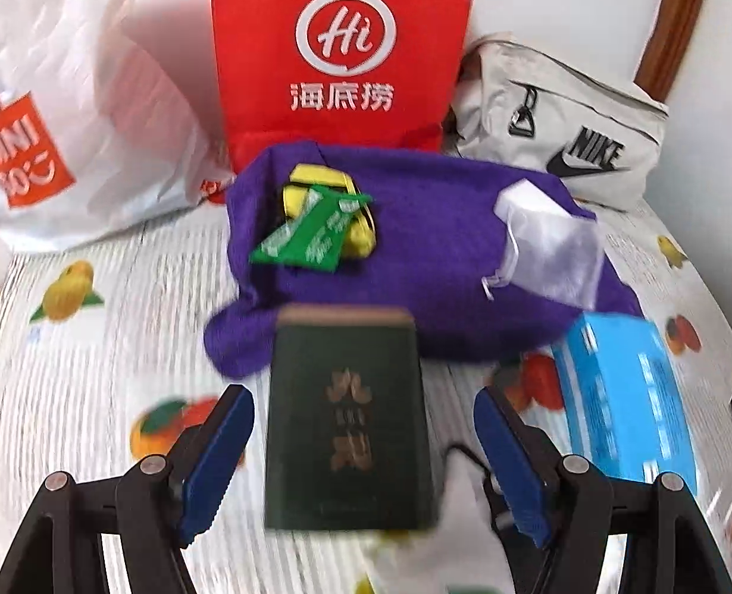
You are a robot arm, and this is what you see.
- Is the point at (365, 403) more distant from the camera than 8 cm? Return a boolean.
- true
- So how far away from us is the fruit-print sheet at (90, 377) in this picture?
- ~21.1 cm
- Which is closer to the camera if you compare the point at (555, 36) and the point at (253, 461)?
- the point at (253, 461)
- Which of the two, the point at (161, 202) or the point at (209, 561), is further from the camera?
- the point at (161, 202)
